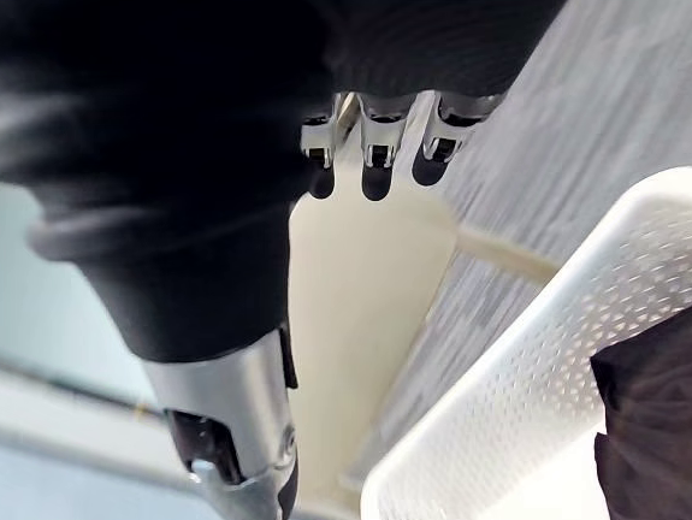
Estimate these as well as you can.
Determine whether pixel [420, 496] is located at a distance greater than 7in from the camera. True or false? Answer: True.
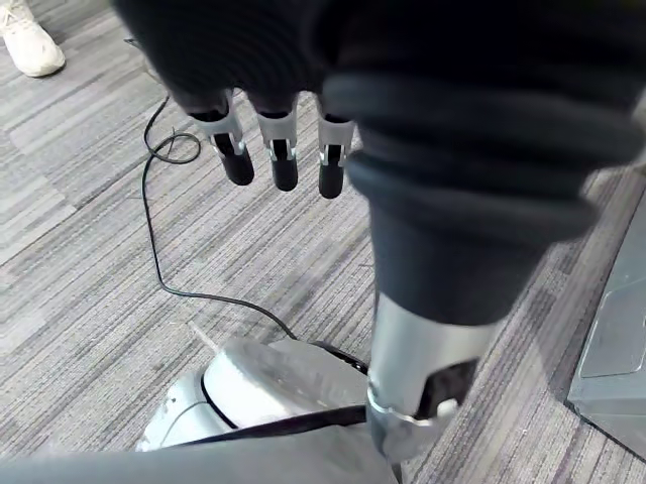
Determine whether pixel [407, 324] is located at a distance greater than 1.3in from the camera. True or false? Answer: True.
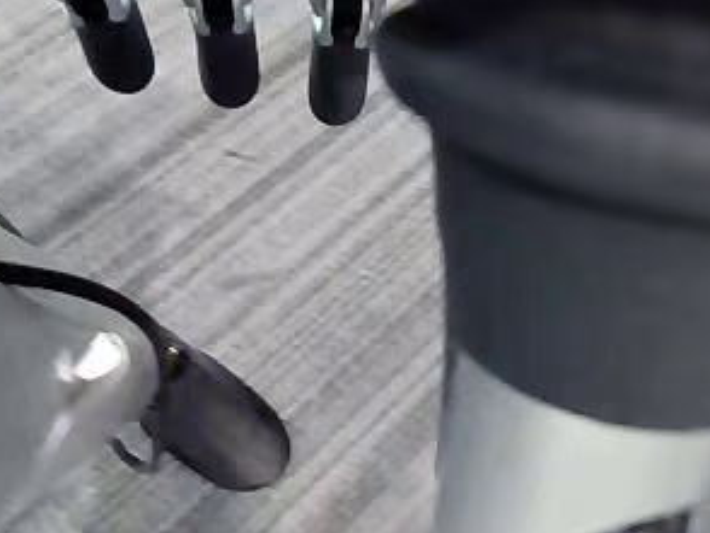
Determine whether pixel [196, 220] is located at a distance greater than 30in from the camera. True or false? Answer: False.
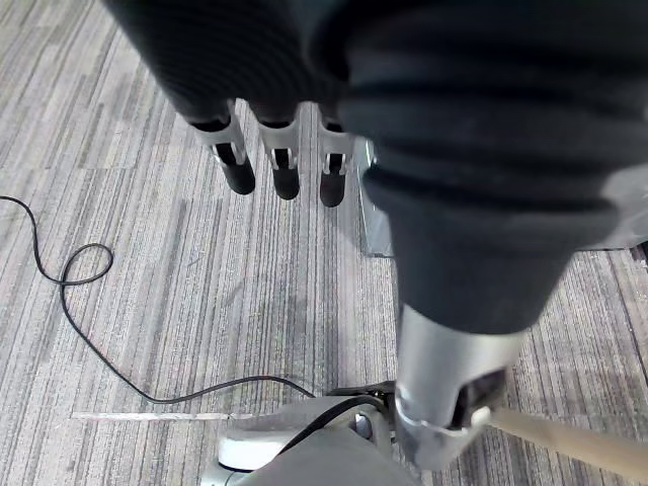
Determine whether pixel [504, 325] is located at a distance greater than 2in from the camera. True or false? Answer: True.
